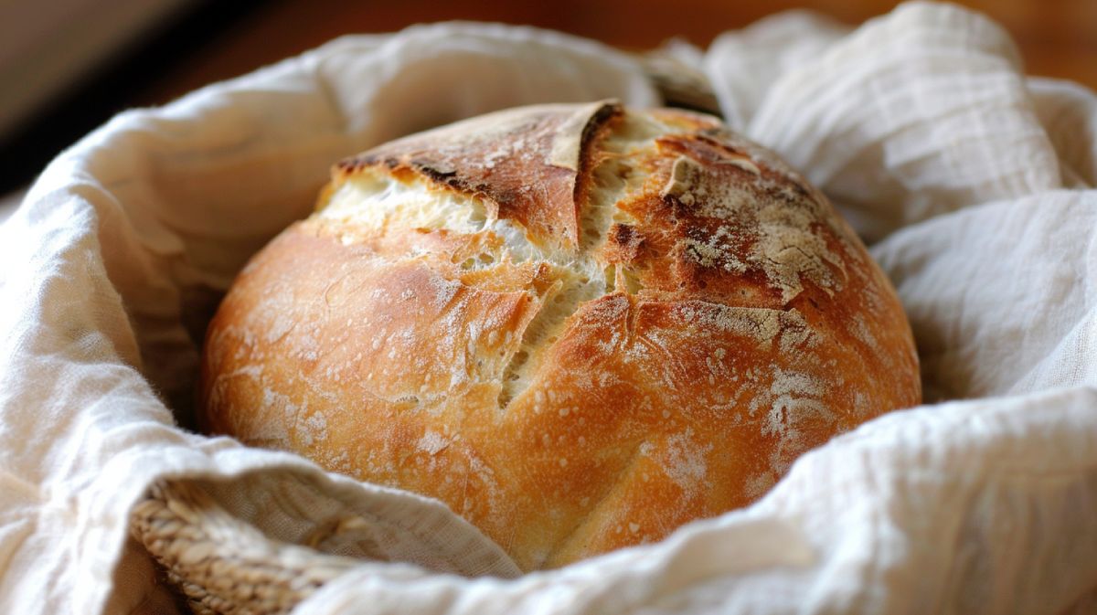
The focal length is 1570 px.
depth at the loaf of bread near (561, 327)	43.4 centimetres
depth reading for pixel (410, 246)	45.9 centimetres
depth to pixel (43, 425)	40.3 centimetres
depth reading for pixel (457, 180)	46.5 centimetres
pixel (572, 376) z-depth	42.3 centimetres
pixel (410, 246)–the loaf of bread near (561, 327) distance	5.6 centimetres
